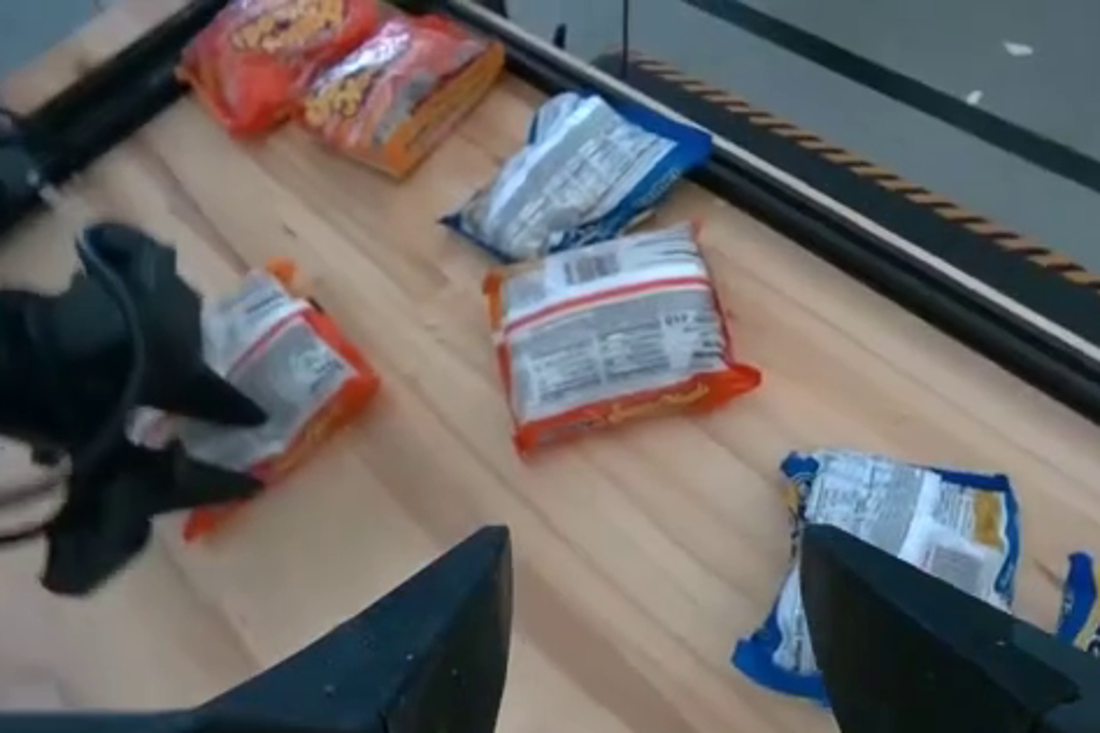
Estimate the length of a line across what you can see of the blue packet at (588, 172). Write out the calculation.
Actual size ≈ 12.9 cm
Edges: (510, 262), (643, 110)
Size in the image = sqrt((643 - 510)^2 + (262 - 110)^2) = 202 px
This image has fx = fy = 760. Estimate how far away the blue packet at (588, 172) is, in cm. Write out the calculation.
Distance = focal length * actual size / size in the image = 760 * 12.9 / 202 = 48.5 cm
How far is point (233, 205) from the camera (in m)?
0.556
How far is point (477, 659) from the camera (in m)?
0.082
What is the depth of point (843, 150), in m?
1.512
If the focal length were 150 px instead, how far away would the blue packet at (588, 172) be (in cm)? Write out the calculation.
Distance = focal length * actual size / size in the image = 150 * 12.9 / 202 = 9.6 cm
